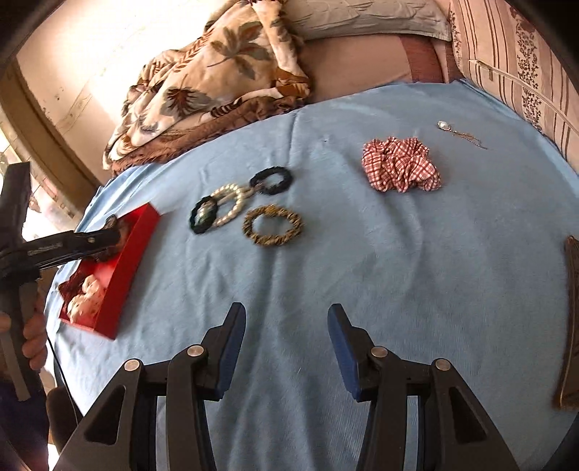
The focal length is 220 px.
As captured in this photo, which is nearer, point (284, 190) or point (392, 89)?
point (284, 190)

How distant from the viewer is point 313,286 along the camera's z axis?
176 mm

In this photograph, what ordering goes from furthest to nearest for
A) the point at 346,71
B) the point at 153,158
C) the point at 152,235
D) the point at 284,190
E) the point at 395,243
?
the point at 153,158
the point at 346,71
the point at 152,235
the point at 284,190
the point at 395,243

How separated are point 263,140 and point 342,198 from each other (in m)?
0.229

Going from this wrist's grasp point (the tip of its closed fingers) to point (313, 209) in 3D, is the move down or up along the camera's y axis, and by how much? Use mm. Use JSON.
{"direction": "up", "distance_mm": 79}

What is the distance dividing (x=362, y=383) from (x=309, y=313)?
3.92 inches

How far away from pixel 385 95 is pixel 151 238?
0.515 m

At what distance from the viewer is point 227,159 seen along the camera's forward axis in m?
0.376

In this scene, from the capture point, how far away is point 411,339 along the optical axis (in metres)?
0.122

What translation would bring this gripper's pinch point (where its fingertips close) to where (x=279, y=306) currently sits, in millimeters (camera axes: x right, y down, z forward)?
(-6, 8, 47)

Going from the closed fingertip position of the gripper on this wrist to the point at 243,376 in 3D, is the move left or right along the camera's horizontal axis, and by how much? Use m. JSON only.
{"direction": "left", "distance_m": 0.033}

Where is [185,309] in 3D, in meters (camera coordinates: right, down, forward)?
(-0.104, 0.061, 0.210)

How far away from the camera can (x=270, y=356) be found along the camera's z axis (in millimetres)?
152

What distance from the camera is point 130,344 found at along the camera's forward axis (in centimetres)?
20.4

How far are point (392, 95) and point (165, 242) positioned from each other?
0.493m

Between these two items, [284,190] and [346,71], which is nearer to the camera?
[284,190]

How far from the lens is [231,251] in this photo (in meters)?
0.235

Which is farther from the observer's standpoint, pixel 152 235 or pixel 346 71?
pixel 346 71

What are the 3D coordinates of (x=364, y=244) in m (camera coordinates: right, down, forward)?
(0.067, -0.006, 0.179)

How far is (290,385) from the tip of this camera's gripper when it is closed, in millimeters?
57

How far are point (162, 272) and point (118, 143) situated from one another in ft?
2.061

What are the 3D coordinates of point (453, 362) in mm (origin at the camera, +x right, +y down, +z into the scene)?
(109, 72, 100)

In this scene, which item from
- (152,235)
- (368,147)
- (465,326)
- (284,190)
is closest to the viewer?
(465,326)

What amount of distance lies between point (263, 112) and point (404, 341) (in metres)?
0.520

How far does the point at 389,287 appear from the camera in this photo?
0.150 metres

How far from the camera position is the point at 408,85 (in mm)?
337

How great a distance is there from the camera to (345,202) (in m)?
0.213
